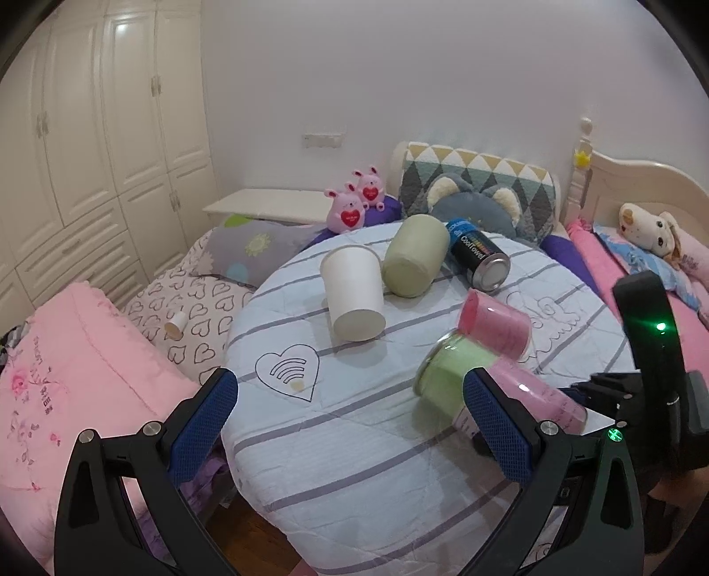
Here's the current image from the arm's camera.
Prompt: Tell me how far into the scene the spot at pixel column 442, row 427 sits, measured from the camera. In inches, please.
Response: Looks like 7.8 in.

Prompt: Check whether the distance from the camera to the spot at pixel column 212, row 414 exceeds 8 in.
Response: No

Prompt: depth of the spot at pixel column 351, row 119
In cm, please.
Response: 116.9 cm from the camera.

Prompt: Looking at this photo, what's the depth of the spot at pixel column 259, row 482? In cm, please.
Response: Close to 16.3 cm.

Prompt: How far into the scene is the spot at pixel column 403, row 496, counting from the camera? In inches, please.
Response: It's roughly 6.0 in from the lens.

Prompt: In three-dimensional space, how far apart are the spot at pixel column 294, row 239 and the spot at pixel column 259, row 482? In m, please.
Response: It's about 0.974 m.

